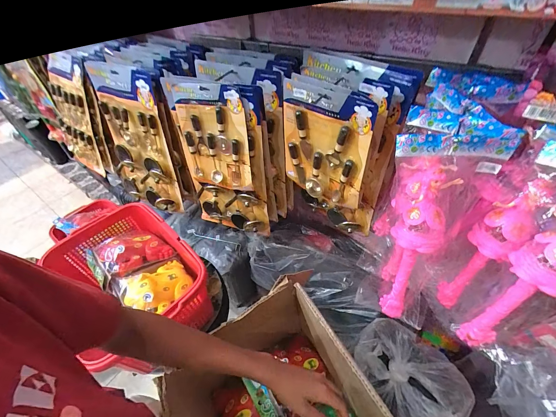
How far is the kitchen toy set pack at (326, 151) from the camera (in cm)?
57.3
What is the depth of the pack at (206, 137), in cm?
69.3
